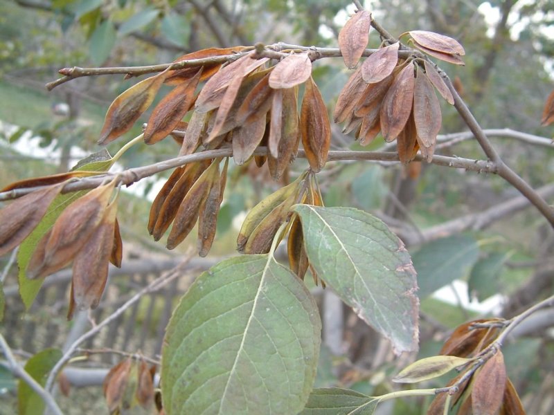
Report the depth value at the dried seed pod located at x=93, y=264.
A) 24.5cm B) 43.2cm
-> A
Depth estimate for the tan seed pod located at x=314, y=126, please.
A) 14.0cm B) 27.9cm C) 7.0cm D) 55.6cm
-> B
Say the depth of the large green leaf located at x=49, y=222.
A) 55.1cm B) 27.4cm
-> B
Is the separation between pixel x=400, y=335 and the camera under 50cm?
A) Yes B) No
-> A
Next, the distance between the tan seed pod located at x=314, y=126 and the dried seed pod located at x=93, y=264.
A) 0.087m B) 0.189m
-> A
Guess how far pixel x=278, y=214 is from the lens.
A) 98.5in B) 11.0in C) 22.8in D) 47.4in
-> B
